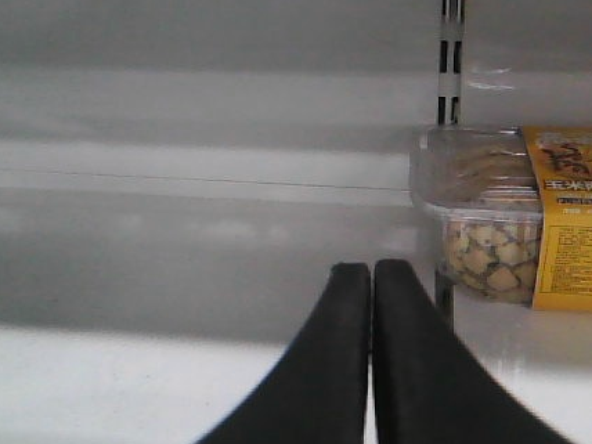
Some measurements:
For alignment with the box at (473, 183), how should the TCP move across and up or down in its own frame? Shift 3.1 in to the right and 5.0 in down.
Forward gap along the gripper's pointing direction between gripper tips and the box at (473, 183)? Close to 13.0 in.
